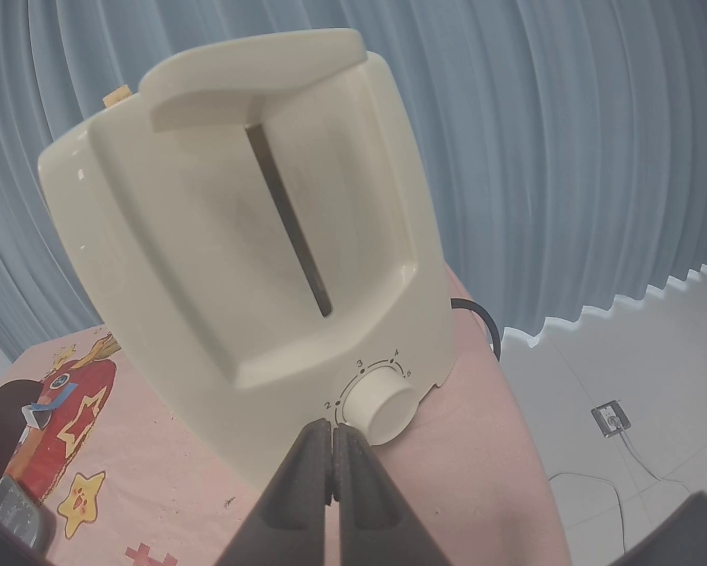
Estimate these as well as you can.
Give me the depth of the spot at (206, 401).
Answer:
Measured from the camera, the spot at (206, 401) is 69 millimetres away.
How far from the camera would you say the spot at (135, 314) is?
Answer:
From where the picture was taken, the spot at (135, 314) is about 58 millimetres away.
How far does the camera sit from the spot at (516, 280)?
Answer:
Measured from the camera, the spot at (516, 280) is 943 millimetres away.
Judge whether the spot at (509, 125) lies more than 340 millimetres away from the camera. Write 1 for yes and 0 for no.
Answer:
1
